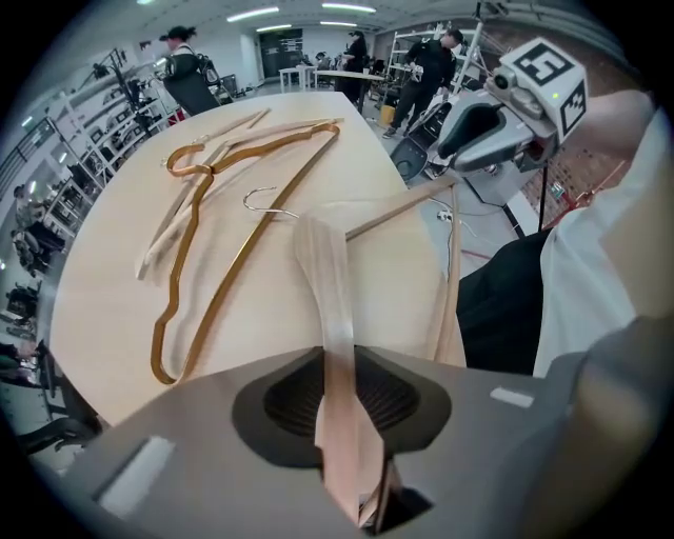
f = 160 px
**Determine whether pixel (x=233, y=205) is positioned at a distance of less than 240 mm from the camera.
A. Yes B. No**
A

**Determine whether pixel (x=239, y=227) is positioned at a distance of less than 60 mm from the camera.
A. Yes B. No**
B

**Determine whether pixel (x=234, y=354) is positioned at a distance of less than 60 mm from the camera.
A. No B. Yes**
A

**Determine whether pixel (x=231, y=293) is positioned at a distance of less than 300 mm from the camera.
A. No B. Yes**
B

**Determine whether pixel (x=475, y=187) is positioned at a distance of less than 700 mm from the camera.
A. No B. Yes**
A

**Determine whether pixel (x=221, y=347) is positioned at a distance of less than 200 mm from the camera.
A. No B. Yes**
B

